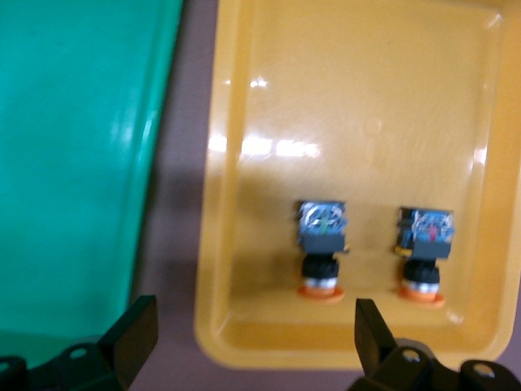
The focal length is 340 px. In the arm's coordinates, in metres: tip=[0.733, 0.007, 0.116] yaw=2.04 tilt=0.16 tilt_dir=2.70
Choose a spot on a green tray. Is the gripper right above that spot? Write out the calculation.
Green tray: at (88, 37)
Where the gripper would land: (249, 253)
Error right in the picture ≈ -0.120 m
Error up in the picture ≈ 0.171 m
Picture right, in the arm's axes = (cos(yaw), sin(yaw)) = (cos(2.04), sin(2.04)) = (-0.452, 0.892)
Picture up, in the arm's axes = (-sin(yaw), cos(yaw)) = (-0.892, -0.452)
Move = error right * picture right + error up * picture up = -0.120 * (-0.452, 0.892) + 0.171 * (-0.892, -0.452) = (-0.098, -0.184) m
Goal = tip + move = (0.733, 0.007) + (-0.098, -0.184) = (0.635, -0.177) m
Distance to move = sqrt((-0.098)^2 + (-0.184)^2) = 0.208 m
Lined up (within 0.02 m)? 0.208 >= 0.02, so no
